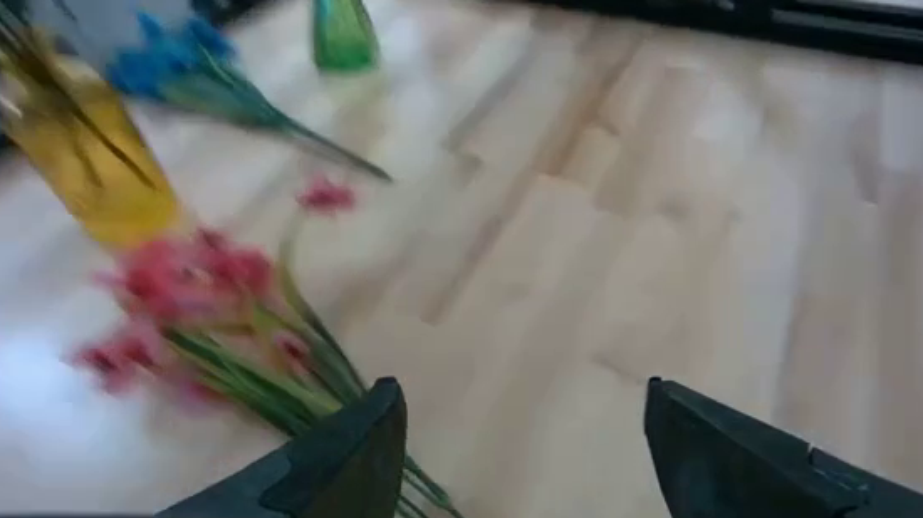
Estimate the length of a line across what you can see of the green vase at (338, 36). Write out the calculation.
Actual span ≈ 5.7 cm
Edges: (312, 36), (375, 36)
Apparent span = 375 - 312 = 63 px
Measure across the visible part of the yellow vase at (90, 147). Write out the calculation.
Actual span ≈ 6.2 cm
Edges: (47, 181), (129, 117)
Apparent span = √((129 - 47)² + (181 - 117)²) = 104 px
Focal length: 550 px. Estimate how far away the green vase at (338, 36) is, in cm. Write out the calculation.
Depth = focal length · actual span / apparent span = 550 · 5.7 / 63 = 49.8 cm
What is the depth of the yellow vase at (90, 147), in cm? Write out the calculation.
Depth = focal length · actual span / apparent span = 550 · 6.2 / 104 = 32.8 cm
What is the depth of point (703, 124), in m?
0.432
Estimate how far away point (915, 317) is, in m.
0.304
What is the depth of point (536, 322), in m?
0.310
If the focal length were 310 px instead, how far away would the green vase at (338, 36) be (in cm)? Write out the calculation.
Depth = focal length · actual span / apparent span = 310 · 5.7 / 63 = 28.0 cm
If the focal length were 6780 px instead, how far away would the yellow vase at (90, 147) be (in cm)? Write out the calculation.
Depth = focal length · actual span / apparent span = 6780 · 6.2 / 104 = 404.2 cm
